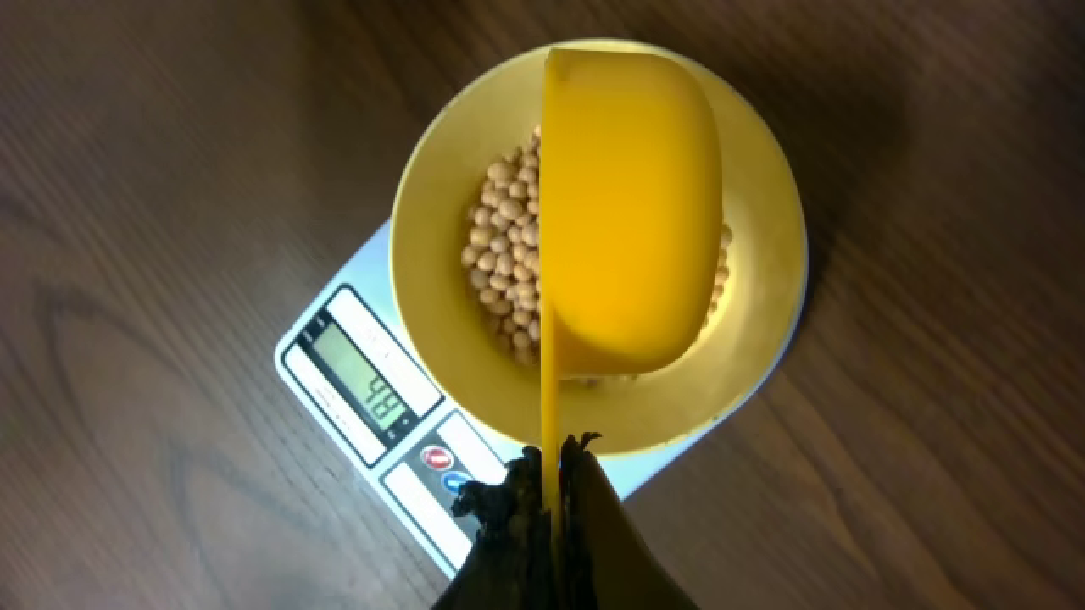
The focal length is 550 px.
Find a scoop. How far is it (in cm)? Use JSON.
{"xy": [631, 188], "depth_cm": 9.0}
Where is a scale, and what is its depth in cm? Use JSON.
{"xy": [419, 448], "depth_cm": 24.0}
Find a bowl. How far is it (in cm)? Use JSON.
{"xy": [646, 412], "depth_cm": 17.1}
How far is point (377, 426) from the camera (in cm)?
24.6
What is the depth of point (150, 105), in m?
0.277
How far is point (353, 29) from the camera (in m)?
0.253
